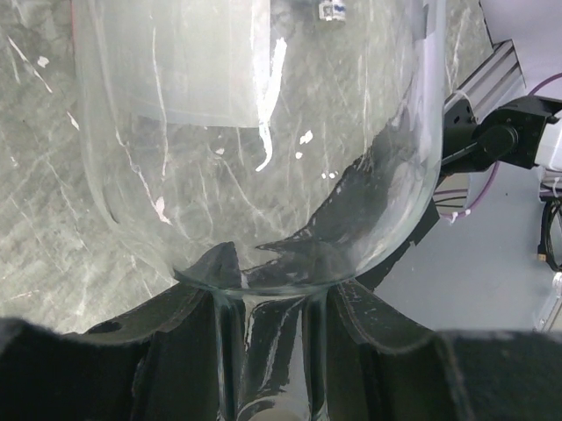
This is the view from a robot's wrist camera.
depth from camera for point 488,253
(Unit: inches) 24.6 in
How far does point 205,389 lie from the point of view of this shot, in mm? 96 mm
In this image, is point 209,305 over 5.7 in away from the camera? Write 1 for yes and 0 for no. 0
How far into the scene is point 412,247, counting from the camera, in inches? 20.0 in
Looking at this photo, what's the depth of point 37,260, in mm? 279 mm
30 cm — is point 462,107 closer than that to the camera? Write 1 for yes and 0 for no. 0
